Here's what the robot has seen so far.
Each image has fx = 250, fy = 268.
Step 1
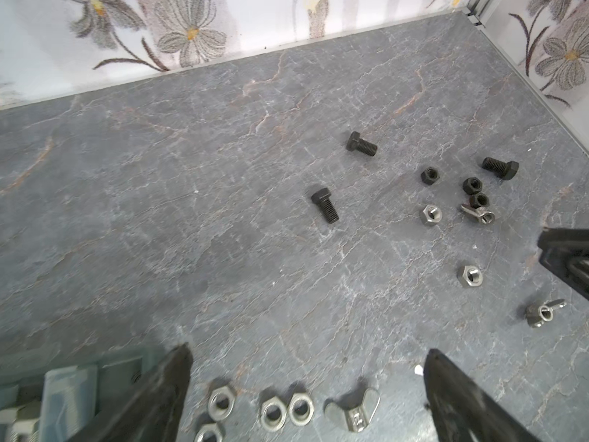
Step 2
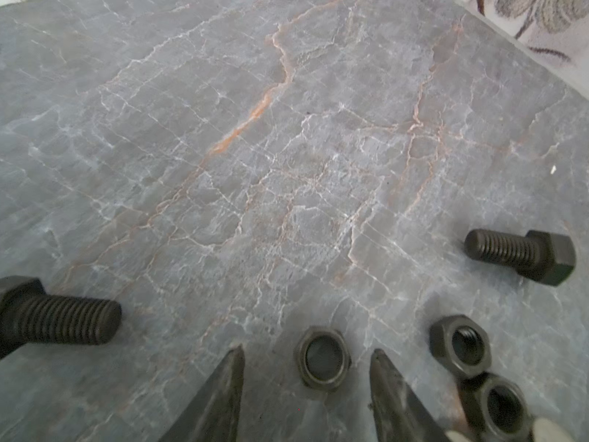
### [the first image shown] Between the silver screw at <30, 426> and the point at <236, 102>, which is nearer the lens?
silver screw at <30, 426>

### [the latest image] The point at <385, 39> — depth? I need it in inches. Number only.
7.7

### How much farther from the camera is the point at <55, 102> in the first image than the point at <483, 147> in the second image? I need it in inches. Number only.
7.6

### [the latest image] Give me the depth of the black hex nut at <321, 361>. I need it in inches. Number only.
4.1

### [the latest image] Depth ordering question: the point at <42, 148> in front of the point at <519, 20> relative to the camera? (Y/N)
Y

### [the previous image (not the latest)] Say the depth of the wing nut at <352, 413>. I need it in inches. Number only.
9.2

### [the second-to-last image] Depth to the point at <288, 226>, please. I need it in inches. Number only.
12.1

